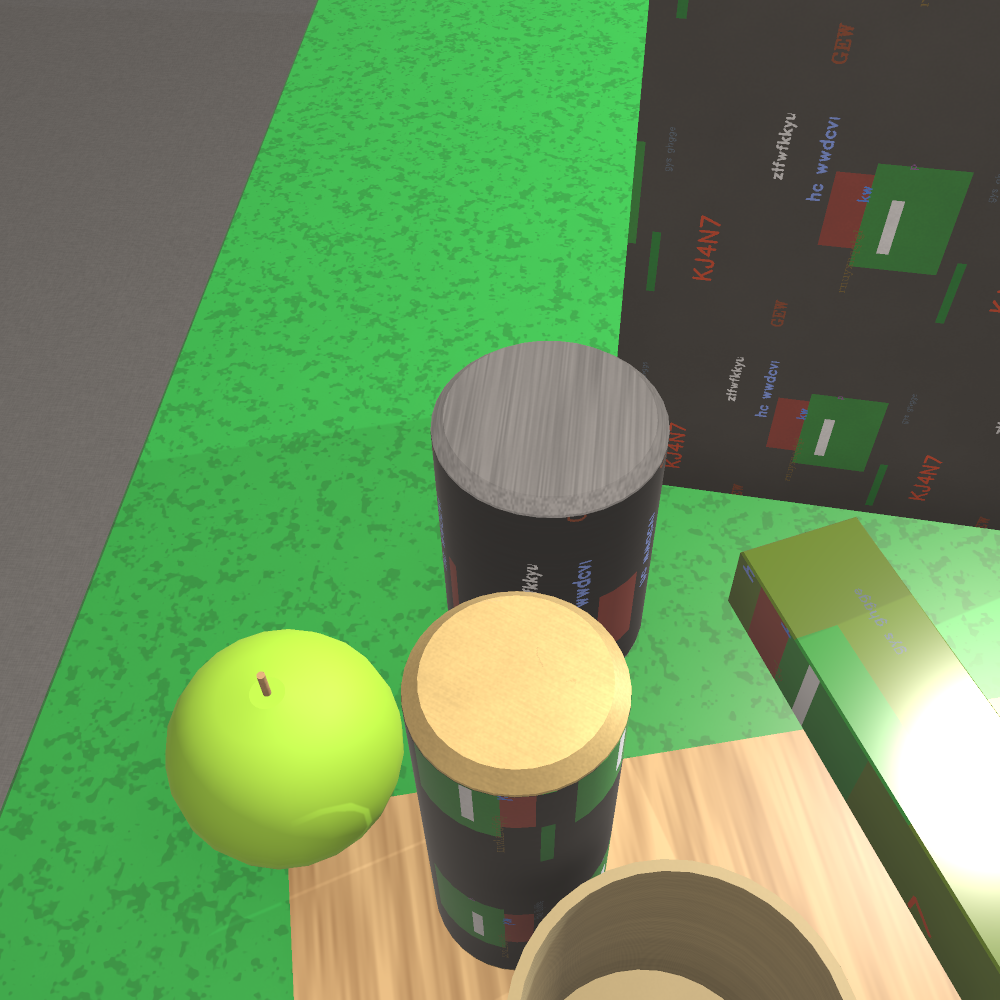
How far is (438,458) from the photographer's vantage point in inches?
12.95

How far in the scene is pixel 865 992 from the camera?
32.9 cm

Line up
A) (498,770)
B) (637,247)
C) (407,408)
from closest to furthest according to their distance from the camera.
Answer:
1. (498,770)
2. (637,247)
3. (407,408)

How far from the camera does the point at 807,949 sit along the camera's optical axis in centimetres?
26.0

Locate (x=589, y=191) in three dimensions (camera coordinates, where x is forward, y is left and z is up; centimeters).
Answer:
(59.2, -4.9, 16.8)

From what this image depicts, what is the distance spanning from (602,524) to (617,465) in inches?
0.71

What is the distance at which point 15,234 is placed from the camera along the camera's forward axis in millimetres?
1774

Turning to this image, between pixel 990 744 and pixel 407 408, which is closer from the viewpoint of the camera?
pixel 990 744

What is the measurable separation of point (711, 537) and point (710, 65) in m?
0.19

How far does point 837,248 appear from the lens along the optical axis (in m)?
0.35

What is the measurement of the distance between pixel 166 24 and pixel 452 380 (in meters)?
2.18

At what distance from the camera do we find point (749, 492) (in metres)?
0.45

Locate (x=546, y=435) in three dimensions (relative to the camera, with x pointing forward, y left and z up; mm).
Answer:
(329, -14, 19)

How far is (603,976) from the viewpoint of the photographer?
1.081ft

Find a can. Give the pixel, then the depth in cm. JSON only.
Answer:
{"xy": [551, 479], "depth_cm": 31.8}

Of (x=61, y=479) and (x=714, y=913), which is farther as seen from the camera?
(x=61, y=479)

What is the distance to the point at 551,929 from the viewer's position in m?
0.26

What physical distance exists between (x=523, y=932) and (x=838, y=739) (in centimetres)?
12.6
